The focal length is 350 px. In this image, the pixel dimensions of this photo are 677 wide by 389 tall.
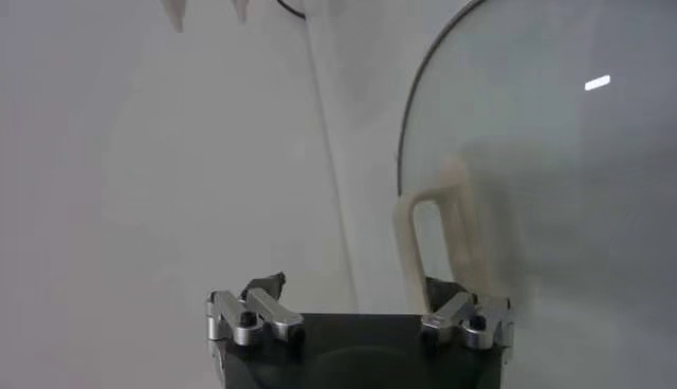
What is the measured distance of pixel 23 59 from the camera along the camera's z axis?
1.629ft

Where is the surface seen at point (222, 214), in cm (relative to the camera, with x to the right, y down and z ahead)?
(-18.9, 2.9, 56.0)

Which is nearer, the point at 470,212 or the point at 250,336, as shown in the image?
the point at 250,336

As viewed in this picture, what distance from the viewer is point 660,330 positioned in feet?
0.496

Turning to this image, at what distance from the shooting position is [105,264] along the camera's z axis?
514mm

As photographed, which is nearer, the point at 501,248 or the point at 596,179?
the point at 596,179

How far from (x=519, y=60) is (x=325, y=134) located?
0.432 metres

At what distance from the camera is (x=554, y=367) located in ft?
0.689

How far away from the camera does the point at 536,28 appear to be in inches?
7.11

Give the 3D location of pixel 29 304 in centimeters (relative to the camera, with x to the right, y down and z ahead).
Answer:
(-44.1, 15.4, 48.8)

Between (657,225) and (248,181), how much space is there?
1.688 ft

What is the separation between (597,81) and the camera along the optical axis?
15.7 centimetres

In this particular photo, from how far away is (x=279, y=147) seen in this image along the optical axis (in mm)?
587

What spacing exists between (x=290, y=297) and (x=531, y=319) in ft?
1.399

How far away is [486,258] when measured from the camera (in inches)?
10.59

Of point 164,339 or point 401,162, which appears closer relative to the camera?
point 401,162

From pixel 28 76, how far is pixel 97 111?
0.099 m

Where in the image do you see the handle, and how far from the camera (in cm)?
(430,218), 31.8 cm
